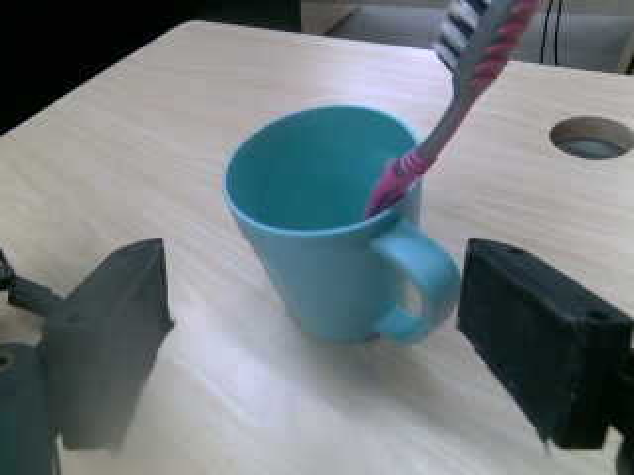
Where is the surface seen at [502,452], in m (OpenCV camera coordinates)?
(0.079, 0.093, 0.194)

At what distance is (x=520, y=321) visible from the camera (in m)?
0.083

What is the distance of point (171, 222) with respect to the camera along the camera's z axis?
0.330 m

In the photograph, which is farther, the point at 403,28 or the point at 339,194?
the point at 403,28

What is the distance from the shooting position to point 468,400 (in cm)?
21.0

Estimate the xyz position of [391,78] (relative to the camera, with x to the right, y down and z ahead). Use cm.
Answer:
(7.0, -15.2, 41.7)

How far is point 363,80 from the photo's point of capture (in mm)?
425

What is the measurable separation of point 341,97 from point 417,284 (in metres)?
0.296

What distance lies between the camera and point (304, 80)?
445mm

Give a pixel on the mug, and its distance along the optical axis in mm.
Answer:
[331, 238], 160 mm

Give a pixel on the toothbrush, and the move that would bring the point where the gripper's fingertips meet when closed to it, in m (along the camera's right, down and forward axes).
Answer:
[452,109], offset (0.038, -0.040, 0.005)

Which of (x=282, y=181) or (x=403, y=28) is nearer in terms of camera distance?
(x=282, y=181)

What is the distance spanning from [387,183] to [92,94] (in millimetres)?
506

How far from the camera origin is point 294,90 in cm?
43.5

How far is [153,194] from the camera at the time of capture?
357mm

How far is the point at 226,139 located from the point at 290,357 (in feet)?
0.765

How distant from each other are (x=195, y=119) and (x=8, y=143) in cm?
24.3

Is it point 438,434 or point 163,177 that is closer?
point 438,434

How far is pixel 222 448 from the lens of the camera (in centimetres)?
20.9
